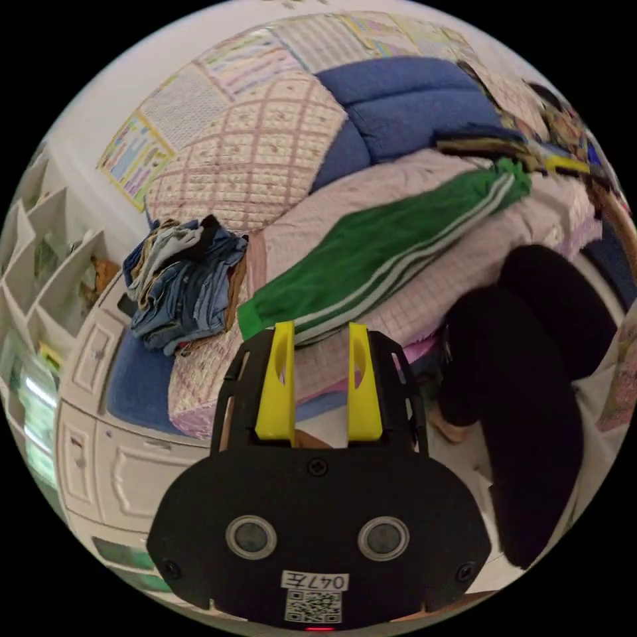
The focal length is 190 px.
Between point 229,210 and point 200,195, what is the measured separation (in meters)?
0.216

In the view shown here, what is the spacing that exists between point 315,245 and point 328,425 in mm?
907

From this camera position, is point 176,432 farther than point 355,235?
Yes

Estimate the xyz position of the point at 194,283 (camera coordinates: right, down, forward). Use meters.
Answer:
(-0.453, -0.152, 0.579)

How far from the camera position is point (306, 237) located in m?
0.662

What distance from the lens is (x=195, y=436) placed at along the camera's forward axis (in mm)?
642

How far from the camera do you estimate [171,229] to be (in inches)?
19.94

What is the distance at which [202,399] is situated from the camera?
0.523 meters

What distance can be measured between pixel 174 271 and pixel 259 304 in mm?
402

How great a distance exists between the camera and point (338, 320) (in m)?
0.363

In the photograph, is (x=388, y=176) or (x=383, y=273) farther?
(x=388, y=176)

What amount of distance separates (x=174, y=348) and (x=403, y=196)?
44.87 inches

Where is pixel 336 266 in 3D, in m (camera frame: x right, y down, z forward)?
(0.042, -0.152, 0.466)

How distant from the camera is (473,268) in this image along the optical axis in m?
0.311

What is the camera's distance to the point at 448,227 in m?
0.362

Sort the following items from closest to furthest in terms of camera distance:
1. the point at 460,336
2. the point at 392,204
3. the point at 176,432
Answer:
the point at 460,336, the point at 392,204, the point at 176,432

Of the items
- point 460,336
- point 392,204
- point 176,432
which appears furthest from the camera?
point 176,432

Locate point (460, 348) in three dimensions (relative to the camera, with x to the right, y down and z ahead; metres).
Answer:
(0.273, 0.045, 0.300)

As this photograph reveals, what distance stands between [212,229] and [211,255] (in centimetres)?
17.7

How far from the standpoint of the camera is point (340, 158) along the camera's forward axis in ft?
2.372

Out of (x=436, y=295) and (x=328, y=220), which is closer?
(x=436, y=295)

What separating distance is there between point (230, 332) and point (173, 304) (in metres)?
0.223

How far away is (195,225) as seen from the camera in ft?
2.381
